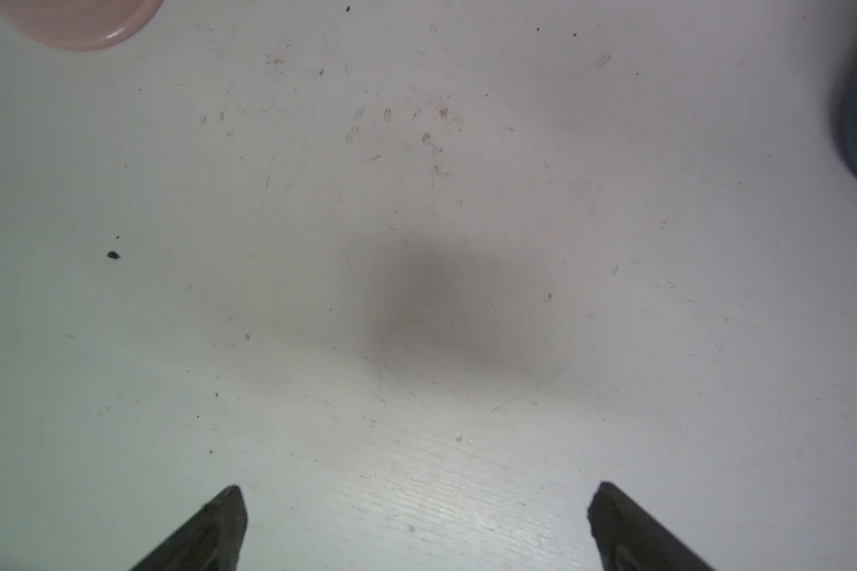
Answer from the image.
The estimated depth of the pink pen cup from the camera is 154 millimeters.
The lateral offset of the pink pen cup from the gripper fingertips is 156 millimeters left.
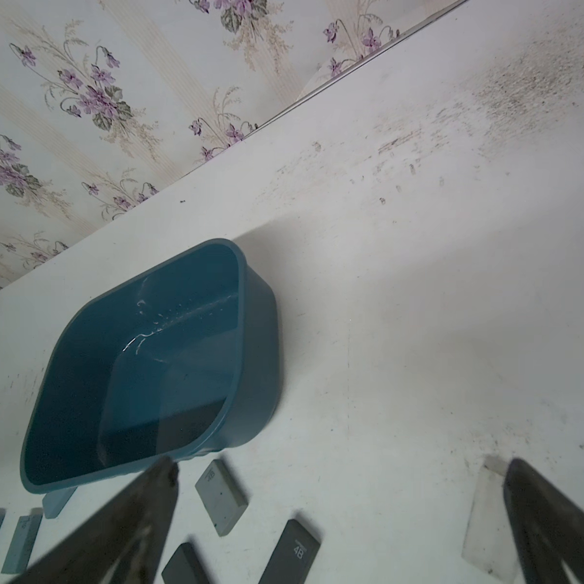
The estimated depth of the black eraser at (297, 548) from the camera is 212 millimeters.
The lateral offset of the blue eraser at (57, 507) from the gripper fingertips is 281 millimeters left.
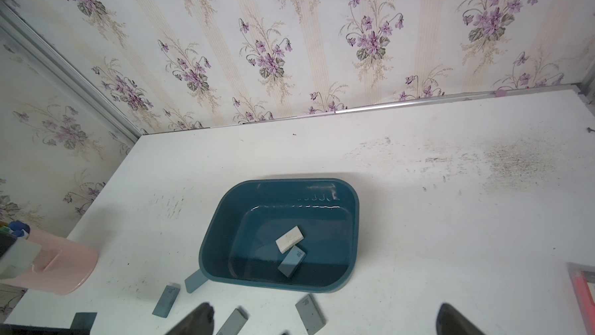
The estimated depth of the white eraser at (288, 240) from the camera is 384 millimeters.
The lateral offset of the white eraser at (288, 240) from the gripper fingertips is 57 millimeters left.
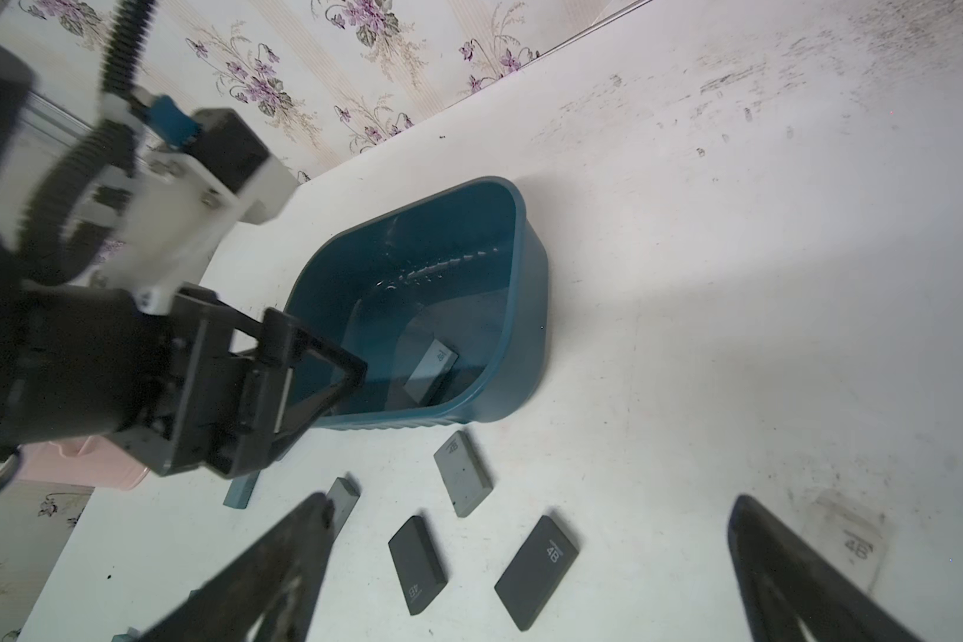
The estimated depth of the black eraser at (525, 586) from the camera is 212 millimeters.
